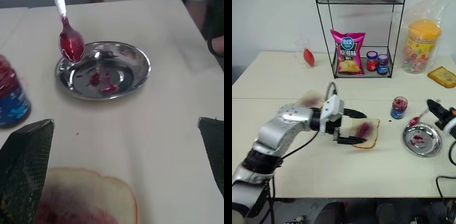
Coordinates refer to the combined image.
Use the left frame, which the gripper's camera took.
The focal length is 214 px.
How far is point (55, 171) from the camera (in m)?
0.226
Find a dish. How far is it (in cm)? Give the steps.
Location: (139, 67)
Edges: (55, 70), (150, 70)
Size in pixels = 150 - 55 = 95 px
Actual size ≈ 13.9 cm
Distance from the camera = focal length × actual size / size in pixels = 214 × 13.9 / 95 = 31.3 cm
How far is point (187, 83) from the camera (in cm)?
31.3
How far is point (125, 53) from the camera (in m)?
0.343
